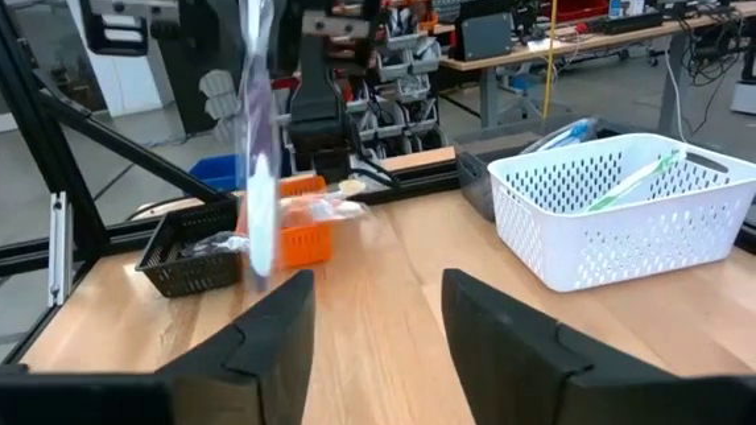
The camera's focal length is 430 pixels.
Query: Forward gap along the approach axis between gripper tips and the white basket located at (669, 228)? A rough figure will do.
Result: That'd be 9 in.
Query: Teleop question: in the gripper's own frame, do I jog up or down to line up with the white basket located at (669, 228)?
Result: You'd move down.
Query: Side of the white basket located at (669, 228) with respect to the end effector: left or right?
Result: Right, that's it.
